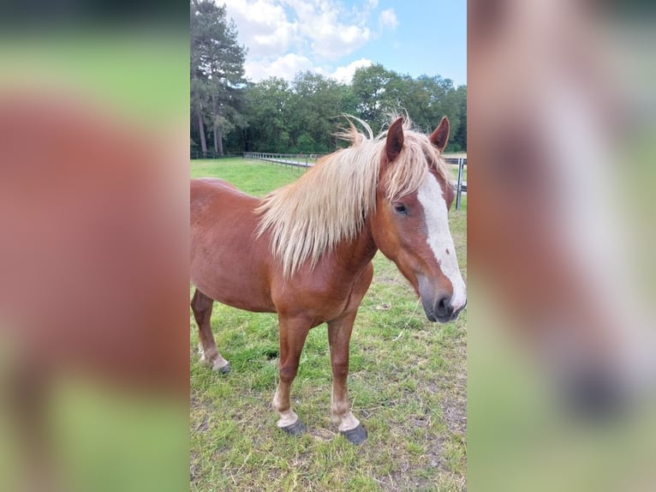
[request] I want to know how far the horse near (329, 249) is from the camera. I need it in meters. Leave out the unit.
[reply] 1.97
